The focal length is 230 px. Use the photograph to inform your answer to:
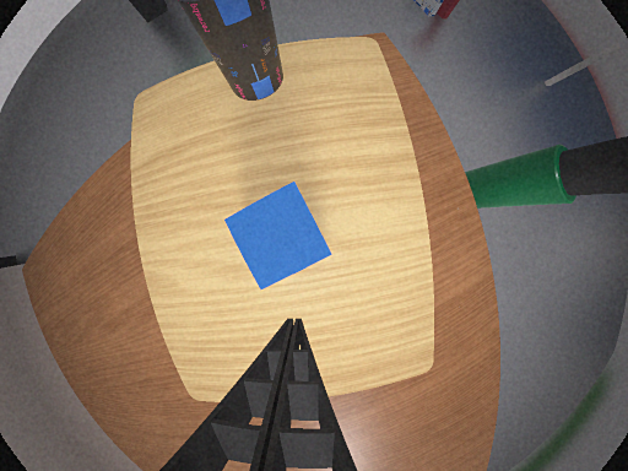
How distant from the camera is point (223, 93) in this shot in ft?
0.629

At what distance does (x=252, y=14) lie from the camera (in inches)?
3.45

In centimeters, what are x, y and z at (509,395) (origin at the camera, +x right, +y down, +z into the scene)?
(152.3, 124.6, 101.4)

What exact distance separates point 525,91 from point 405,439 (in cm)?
196.3

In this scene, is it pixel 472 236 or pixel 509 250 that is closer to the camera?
pixel 472 236

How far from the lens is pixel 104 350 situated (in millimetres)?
209

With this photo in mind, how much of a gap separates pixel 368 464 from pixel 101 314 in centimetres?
44.9

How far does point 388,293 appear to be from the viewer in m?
0.206

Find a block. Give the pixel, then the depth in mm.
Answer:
[277, 236], 148 mm

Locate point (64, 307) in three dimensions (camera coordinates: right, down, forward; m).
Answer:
(-0.411, 0.118, 0.205)

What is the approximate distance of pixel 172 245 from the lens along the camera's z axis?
20.0 centimetres

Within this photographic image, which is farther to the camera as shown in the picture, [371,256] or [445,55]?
[445,55]

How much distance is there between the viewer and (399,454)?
224 millimetres

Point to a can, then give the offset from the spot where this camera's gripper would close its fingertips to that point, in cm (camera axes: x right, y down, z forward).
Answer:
[239,43], offset (-4.0, -16.8, 0.8)

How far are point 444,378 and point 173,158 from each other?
397 millimetres

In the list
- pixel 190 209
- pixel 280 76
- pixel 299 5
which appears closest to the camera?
pixel 280 76

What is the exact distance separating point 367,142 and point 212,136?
0.147 meters

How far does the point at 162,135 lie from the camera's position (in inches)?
7.61

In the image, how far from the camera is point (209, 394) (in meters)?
0.212
